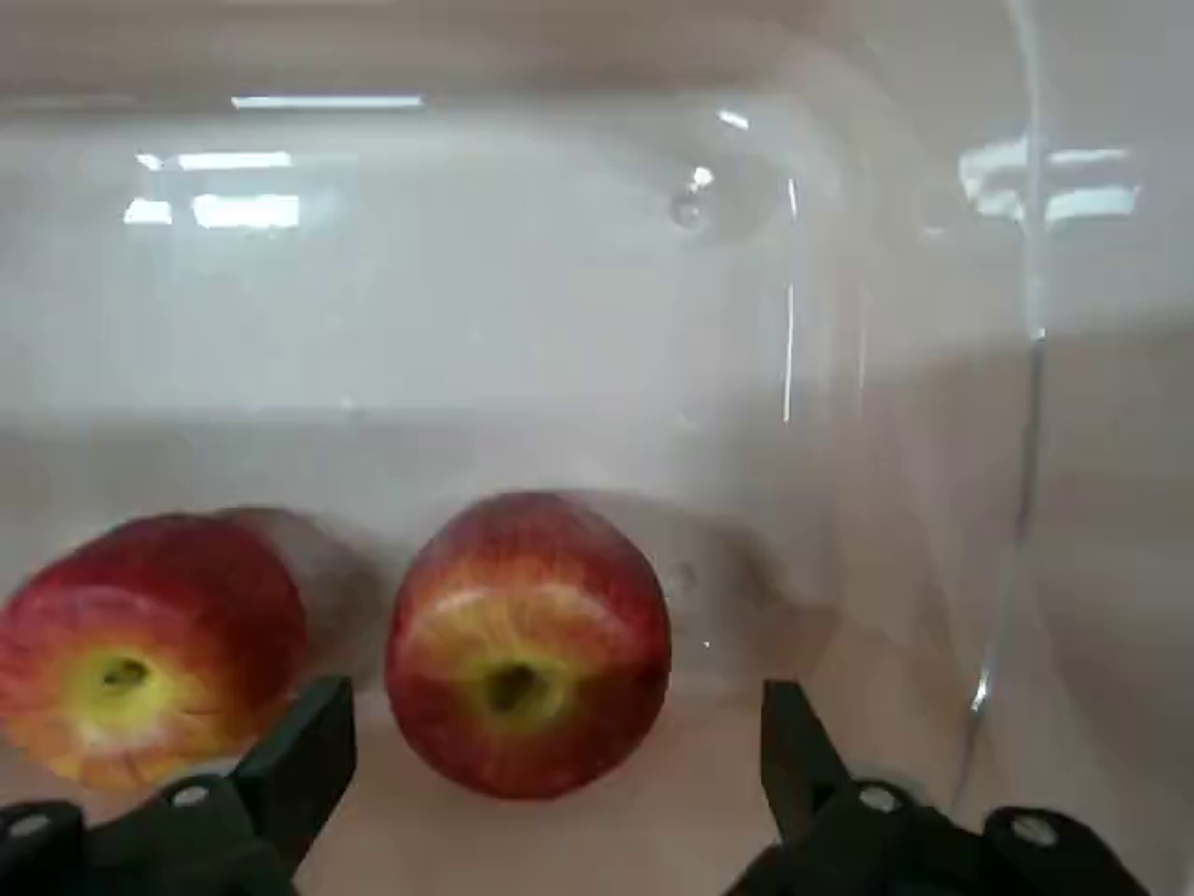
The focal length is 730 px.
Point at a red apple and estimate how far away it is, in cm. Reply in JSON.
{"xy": [528, 658], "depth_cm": 17.0}
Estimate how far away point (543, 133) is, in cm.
20.6
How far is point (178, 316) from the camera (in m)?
0.215
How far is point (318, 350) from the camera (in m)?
0.219
